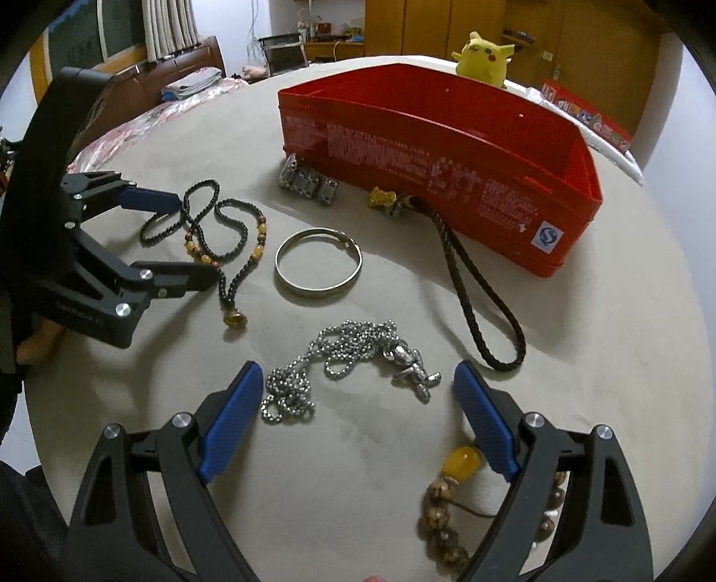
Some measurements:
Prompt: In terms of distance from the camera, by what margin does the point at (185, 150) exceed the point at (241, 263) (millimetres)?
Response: ~102 millimeters.

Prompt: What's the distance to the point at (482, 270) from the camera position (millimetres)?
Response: ~155 millimeters.

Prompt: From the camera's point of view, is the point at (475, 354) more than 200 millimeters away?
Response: Nope.

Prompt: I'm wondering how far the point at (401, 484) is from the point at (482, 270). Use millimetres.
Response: ~126 millimeters.

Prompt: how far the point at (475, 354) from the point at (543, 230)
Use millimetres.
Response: ~85 millimeters.

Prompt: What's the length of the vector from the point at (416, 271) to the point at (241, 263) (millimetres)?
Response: ~103 millimeters.

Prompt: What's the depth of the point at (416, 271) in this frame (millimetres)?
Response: ~153 millimeters.

